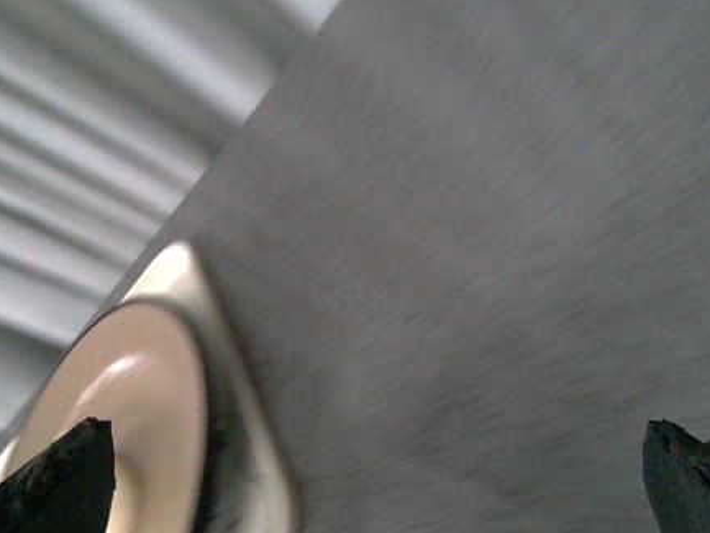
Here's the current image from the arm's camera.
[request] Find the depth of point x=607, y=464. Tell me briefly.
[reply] Roughly 21.1 centimetres.
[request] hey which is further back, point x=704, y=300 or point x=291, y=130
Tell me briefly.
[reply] Point x=291, y=130, I'd say.
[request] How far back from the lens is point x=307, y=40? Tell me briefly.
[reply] Looks like 47.8 centimetres.
